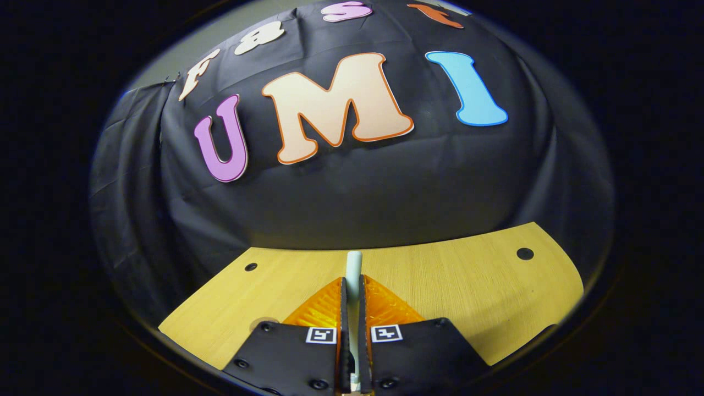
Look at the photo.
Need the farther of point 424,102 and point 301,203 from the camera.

point 301,203

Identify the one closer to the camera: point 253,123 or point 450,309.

point 450,309

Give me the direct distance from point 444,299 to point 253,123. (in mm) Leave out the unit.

693

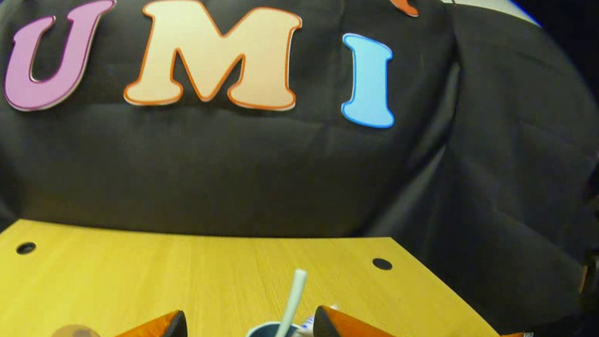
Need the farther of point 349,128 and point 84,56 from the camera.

point 349,128

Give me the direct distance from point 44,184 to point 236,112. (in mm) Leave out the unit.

497

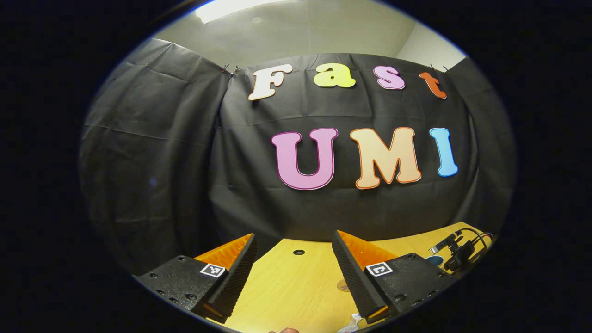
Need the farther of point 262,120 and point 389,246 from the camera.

point 262,120

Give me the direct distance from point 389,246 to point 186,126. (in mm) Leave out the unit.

1323

